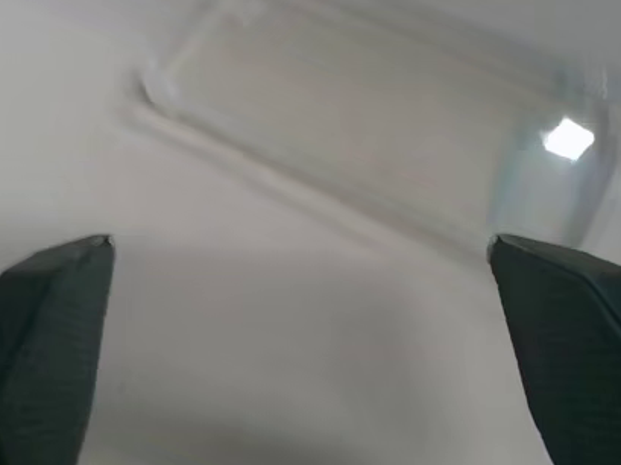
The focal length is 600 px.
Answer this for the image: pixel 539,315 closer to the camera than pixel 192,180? Yes
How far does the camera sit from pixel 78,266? Approximately 3.2 inches
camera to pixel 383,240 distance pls Approximately 5.3 inches
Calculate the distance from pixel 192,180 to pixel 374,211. Approximately 1.7 inches
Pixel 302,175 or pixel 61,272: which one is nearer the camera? Pixel 61,272
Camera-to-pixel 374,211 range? Approximately 5.4 inches
